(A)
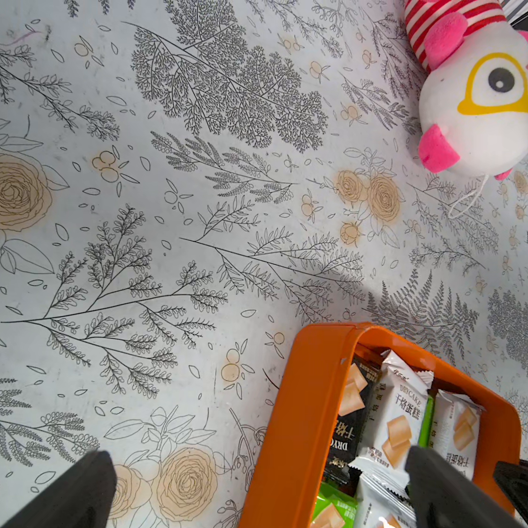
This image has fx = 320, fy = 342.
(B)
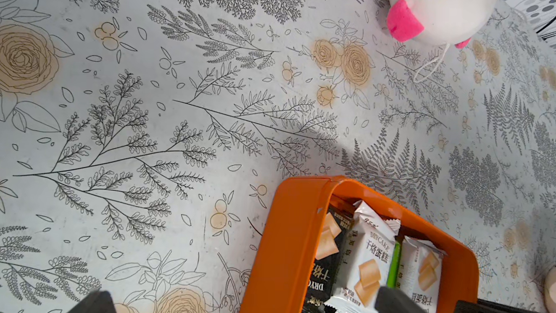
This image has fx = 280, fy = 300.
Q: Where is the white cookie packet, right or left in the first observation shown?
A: Right.
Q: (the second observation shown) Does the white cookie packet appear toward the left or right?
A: Right.
